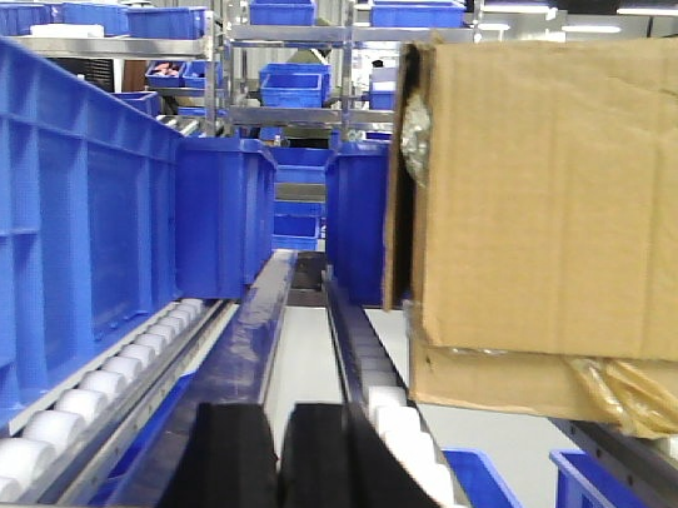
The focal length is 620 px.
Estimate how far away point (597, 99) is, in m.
0.302
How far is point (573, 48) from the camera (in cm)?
29.9
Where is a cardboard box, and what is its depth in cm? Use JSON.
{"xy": [541, 205], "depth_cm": 30.5}
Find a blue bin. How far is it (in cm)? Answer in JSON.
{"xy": [225, 187], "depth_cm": 62.5}
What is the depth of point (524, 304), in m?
0.312
